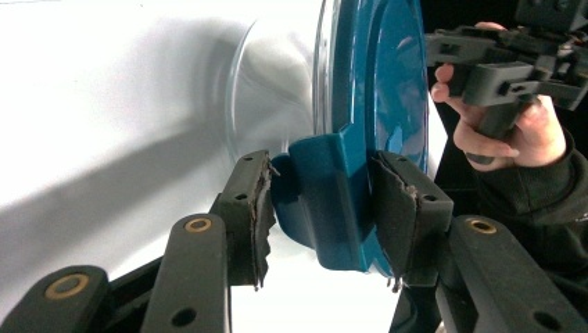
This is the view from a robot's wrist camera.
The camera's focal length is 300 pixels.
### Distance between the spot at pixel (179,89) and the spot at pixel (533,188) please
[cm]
34.9

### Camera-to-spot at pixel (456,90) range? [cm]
25.2

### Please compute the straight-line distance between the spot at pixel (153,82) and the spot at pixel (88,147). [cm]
4.5

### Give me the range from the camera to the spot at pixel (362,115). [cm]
9.9

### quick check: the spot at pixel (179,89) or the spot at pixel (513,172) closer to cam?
spot at pixel (179,89)

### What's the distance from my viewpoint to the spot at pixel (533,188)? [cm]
30.9

